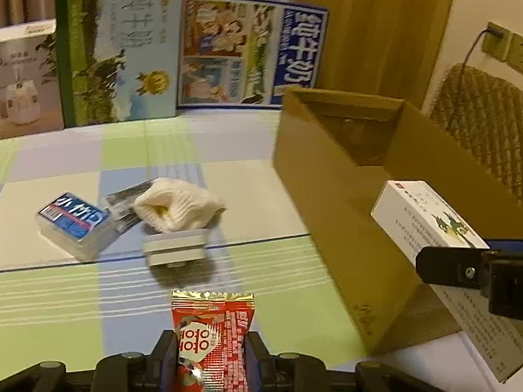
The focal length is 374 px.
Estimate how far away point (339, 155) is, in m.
0.349
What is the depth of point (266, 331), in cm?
34.7
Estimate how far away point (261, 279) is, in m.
0.396
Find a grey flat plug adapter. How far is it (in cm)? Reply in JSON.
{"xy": [176, 248], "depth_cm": 35.3}
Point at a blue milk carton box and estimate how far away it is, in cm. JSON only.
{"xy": [255, 58], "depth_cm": 63.2}
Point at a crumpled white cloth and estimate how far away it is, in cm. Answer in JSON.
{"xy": [180, 205], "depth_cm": 39.6}
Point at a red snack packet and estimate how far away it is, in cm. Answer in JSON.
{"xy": [211, 354], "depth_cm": 15.1}
